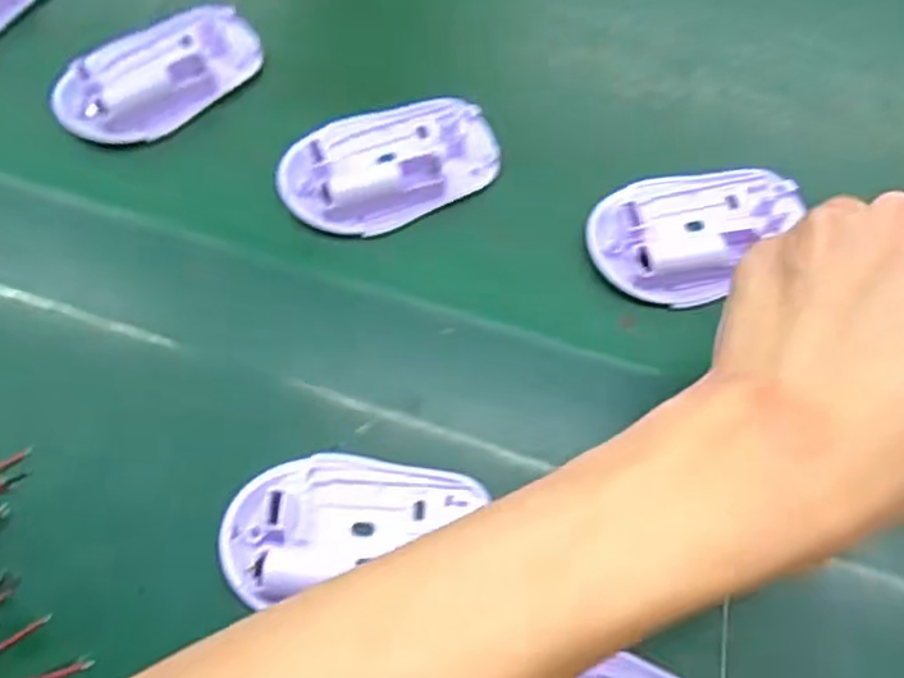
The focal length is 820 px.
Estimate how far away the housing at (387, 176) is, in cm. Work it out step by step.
Edges: (283, 203), (493, 133)
Physical span ≈ 10.0 cm
Span in the image = √((493 − 283)² + (203 − 133)²) = 221 px
Depth = focal length × physical span / span in the image = 820 × 10.0 / 221 = 37.1 cm
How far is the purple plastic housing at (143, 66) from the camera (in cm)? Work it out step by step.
Edges: (62, 126), (255, 30)
Physical span ≈ 10.3 cm
Span in the image = √((255 − 62)² + (126 − 30)²) = 216 px
Depth = focal length × physical span / span in the image = 820 × 10.3 / 216 = 39.1 cm
